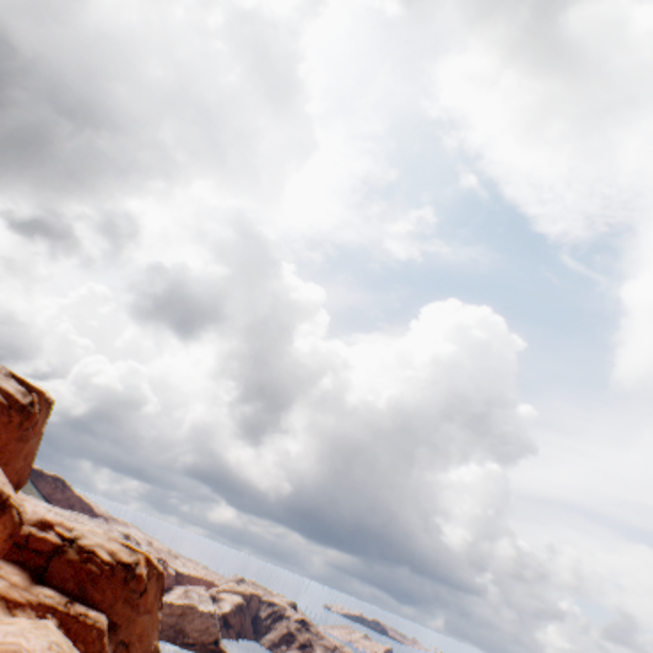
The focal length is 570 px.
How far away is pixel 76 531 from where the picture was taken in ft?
158

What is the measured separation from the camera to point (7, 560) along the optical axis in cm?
4214

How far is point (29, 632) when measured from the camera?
31059 mm

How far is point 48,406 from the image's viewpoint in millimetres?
42446

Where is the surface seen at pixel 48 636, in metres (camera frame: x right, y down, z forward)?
(-15.44, 16.87, 32.09)

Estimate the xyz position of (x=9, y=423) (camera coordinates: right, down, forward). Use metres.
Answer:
(-20.82, 6.19, 36.71)

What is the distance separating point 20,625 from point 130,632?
18297mm

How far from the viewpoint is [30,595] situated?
4114cm

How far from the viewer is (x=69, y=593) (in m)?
44.8

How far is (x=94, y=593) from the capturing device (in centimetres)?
4559

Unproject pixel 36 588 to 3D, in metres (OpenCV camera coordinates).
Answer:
(-21.35, 18.88, 42.17)

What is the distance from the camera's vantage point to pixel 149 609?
5175 centimetres

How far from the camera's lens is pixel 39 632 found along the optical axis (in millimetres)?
31793
